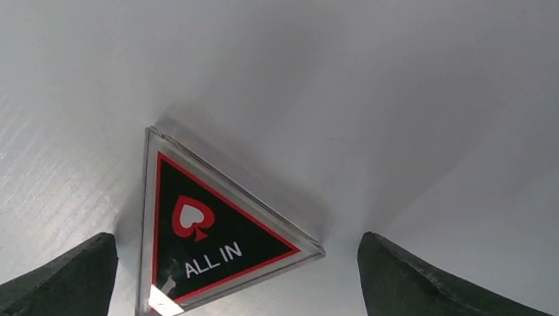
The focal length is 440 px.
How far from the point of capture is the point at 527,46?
14.6 cm

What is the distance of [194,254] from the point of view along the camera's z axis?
143 millimetres

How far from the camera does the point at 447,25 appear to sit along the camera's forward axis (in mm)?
143

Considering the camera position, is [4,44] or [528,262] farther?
[528,262]

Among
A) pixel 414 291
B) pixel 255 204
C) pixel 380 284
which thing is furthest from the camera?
pixel 255 204

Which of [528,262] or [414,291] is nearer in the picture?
[414,291]

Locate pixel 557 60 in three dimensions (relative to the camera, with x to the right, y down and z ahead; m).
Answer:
(0.086, -0.030, 0.147)

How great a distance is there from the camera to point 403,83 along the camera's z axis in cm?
14.5

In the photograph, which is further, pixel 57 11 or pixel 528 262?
pixel 528 262

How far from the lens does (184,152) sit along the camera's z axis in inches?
5.56

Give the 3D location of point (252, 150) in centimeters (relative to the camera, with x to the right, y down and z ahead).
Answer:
(-0.9, -0.2, 14.6)

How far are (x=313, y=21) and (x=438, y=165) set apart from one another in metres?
0.062

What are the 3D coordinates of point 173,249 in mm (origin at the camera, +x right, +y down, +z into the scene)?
(-35, 30, 142)

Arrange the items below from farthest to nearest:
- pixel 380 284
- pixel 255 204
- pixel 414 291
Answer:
pixel 255 204 → pixel 380 284 → pixel 414 291

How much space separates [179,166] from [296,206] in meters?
0.042

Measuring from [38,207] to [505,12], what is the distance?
16.4cm

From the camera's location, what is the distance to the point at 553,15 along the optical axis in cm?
14.5

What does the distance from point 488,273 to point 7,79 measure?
0.175 m

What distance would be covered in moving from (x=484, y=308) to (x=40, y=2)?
0.479 feet

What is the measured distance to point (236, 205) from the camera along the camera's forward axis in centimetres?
14.2

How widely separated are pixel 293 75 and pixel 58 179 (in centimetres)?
8.6

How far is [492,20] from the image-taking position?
144mm

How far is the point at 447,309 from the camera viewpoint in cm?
8.6
